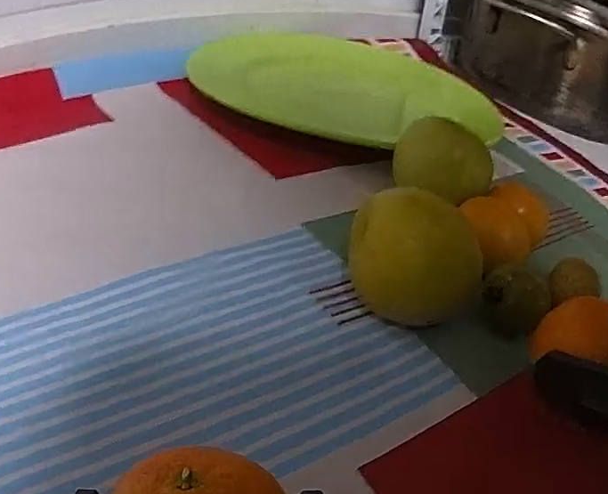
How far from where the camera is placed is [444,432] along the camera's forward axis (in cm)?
16.6

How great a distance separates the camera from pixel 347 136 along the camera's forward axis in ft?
0.940

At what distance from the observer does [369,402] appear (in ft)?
0.560

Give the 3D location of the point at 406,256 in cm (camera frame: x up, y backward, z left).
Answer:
(-0.2, -17.9, -3.4)

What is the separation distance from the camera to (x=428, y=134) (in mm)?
255

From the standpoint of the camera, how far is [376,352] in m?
0.190

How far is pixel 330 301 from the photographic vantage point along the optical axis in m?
0.208

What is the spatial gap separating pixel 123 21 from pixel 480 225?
29.3cm

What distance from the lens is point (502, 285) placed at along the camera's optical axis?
20.5cm

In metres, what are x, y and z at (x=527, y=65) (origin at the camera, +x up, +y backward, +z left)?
(0.169, -0.447, -0.203)

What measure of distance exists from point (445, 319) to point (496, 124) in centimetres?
21.8

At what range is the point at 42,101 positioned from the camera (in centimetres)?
32.4

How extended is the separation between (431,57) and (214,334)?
1.386 ft

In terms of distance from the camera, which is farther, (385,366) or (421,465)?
(385,366)

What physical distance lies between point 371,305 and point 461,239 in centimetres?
4.0

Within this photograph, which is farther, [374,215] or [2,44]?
[2,44]

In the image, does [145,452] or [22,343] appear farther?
[22,343]

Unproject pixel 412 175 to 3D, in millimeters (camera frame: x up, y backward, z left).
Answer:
(35, -256, -52)

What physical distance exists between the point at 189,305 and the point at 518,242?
0.142 metres

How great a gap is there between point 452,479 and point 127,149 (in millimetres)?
231

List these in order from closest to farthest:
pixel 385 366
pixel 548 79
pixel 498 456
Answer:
pixel 498 456
pixel 385 366
pixel 548 79

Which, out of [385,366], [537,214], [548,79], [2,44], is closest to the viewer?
[385,366]

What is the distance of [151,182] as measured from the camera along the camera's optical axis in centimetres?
26.0
